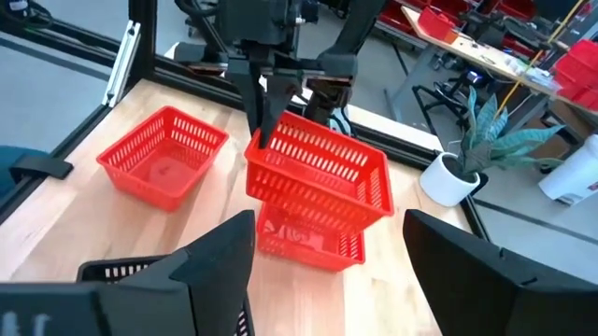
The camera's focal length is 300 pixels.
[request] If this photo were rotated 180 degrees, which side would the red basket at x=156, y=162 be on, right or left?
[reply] right
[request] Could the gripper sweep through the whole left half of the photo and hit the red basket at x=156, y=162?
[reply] yes
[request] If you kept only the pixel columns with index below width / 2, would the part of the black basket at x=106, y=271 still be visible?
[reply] yes
